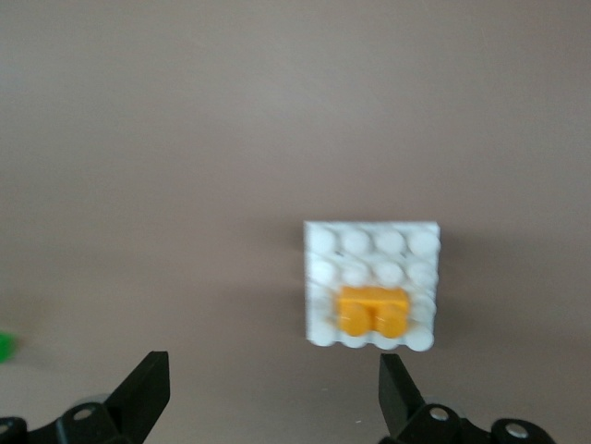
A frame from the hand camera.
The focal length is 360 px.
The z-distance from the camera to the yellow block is 32.3 centimeters.
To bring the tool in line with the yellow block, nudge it right.
